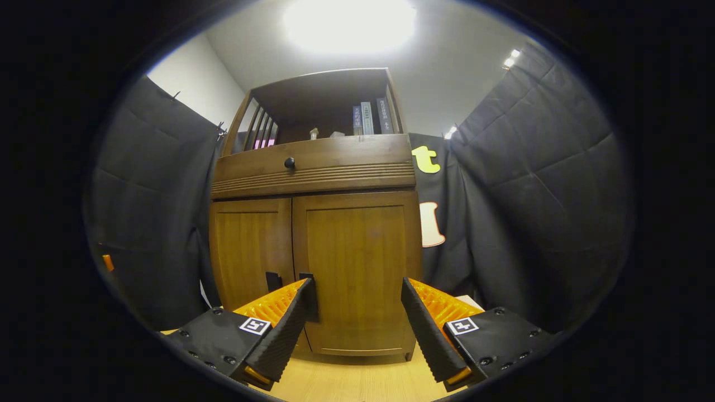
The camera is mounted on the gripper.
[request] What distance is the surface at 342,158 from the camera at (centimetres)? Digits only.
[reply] 38.6
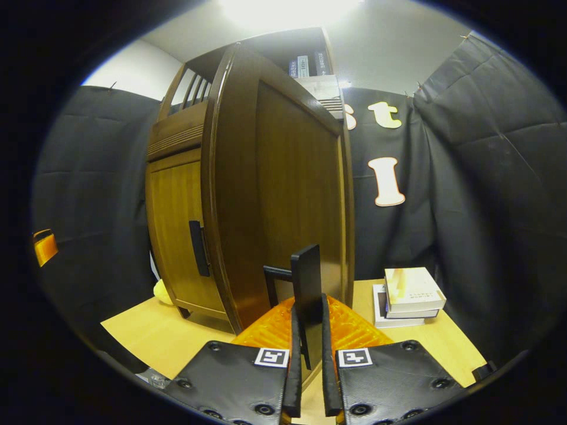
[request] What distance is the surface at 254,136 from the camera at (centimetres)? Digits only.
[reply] 13.8
